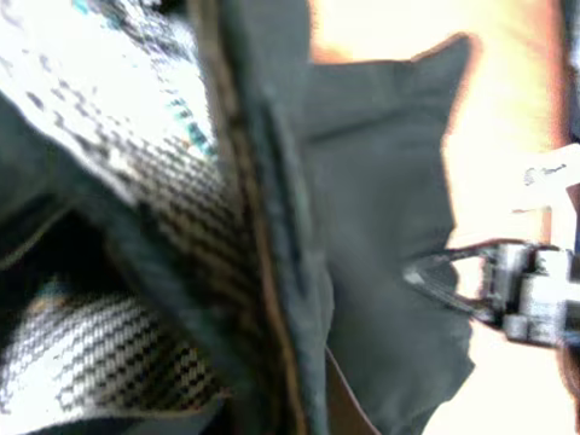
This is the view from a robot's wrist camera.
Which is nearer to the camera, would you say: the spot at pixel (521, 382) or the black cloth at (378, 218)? the black cloth at (378, 218)
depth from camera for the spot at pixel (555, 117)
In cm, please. That's 46.8 cm.
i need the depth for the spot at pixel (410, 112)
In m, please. Roughly 0.305 m.
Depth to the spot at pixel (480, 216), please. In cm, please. It's 38.2 cm away.
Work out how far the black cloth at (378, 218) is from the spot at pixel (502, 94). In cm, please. Estimated: 24.5 cm.
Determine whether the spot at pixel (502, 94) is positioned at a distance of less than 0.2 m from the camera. No
